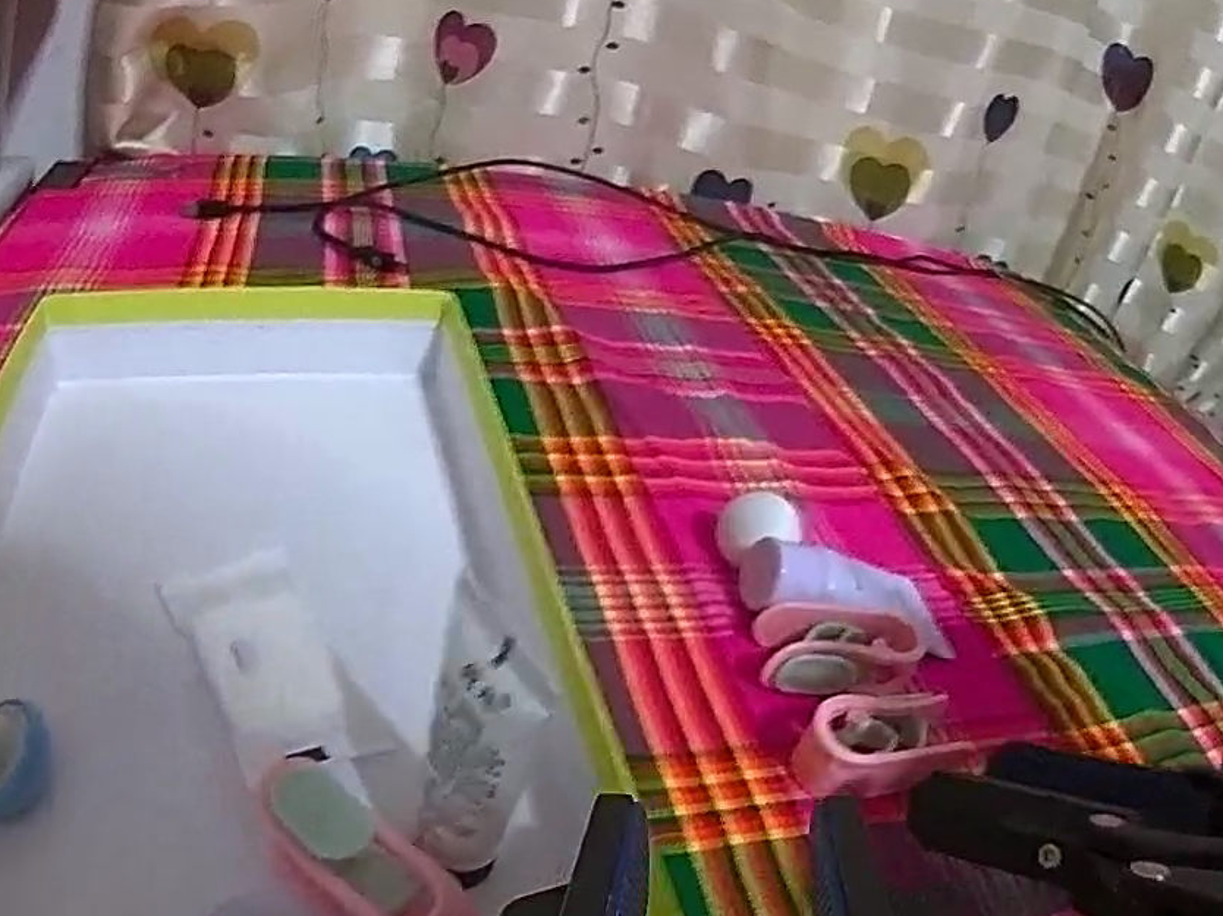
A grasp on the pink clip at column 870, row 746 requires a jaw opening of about 2.6 cm.
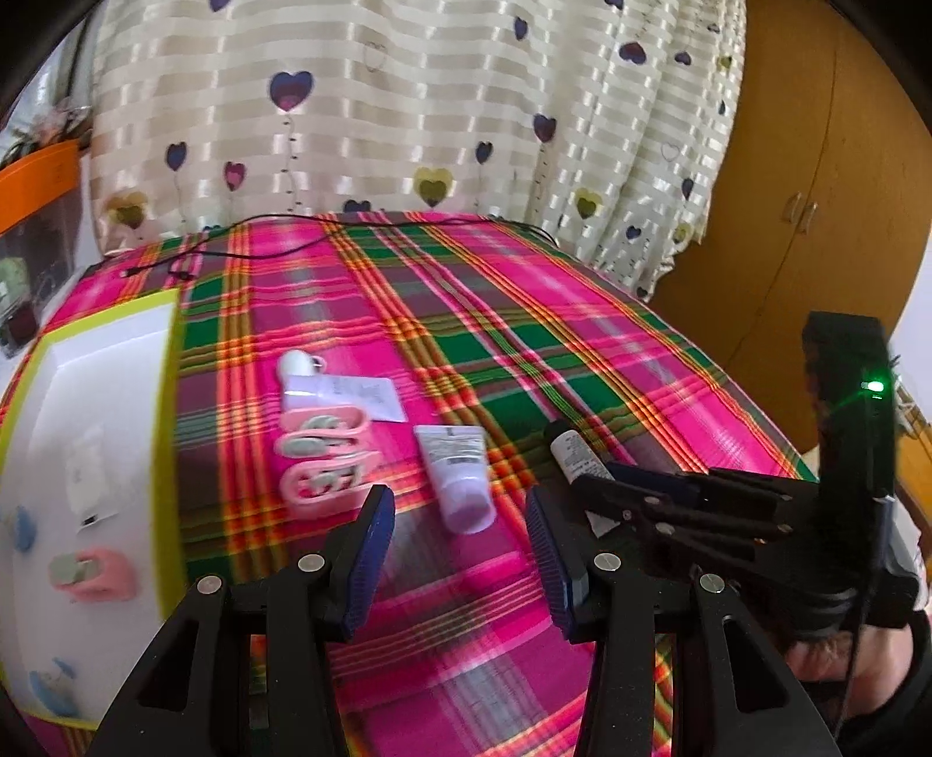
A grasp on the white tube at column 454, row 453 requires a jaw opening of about 2.6 cm.
